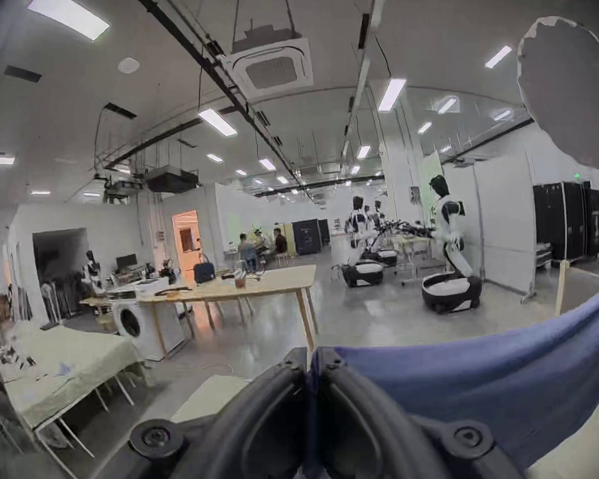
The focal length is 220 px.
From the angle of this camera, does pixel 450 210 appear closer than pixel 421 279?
Yes

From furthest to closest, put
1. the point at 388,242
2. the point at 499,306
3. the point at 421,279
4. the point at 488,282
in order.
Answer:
the point at 388,242 > the point at 421,279 > the point at 488,282 > the point at 499,306

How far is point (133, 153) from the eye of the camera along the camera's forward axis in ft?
13.010

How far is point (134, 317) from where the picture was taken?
1.807m

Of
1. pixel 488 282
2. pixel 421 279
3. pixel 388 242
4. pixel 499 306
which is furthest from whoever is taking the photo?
pixel 388 242

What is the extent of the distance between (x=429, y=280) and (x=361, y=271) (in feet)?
4.179

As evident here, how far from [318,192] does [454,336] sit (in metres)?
6.765

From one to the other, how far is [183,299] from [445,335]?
2.366m

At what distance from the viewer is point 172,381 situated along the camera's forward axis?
1.468 meters

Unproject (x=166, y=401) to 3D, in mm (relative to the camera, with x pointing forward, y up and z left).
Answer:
(1192, -1260, 1093)

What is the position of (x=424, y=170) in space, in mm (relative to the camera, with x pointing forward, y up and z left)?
(3405, 1294, -2237)

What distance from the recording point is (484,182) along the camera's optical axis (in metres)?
2.211

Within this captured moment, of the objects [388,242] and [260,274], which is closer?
[260,274]

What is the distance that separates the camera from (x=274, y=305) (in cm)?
338.4

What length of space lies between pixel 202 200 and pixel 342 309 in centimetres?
579.4

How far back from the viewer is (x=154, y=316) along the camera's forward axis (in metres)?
1.874

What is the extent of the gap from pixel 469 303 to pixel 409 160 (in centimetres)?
435.8

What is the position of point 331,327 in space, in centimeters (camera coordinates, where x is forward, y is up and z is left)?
(230.4, -99.7, -35.7)

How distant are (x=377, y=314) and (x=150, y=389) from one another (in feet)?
8.408

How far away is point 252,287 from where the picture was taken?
1715mm

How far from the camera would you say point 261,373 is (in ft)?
5.264

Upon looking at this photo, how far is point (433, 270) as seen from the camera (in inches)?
135.23

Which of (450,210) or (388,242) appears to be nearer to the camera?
(450,210)
